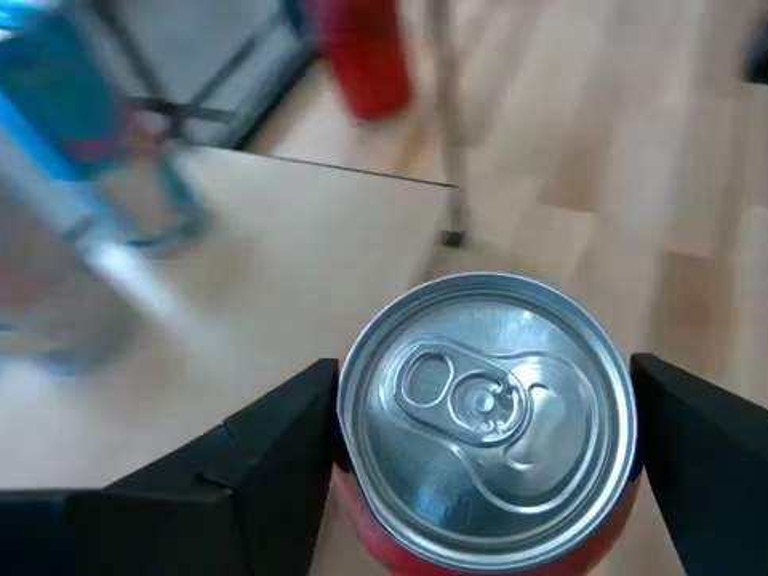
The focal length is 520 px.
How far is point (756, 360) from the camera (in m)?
0.266
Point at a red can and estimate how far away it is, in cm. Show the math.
Position in the image: (488, 407)
Edges: (341, 424), (636, 424)
Size in pixels = 636 - 341 = 295 px
True size ≈ 5.2 cm
Depth = focal length × true size / size in pixels = 520 × 5.2 / 295 = 9.2 cm
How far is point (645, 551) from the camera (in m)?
0.224
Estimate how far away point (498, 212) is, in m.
0.348
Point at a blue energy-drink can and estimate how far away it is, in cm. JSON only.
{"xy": [8, 47], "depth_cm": 20.1}
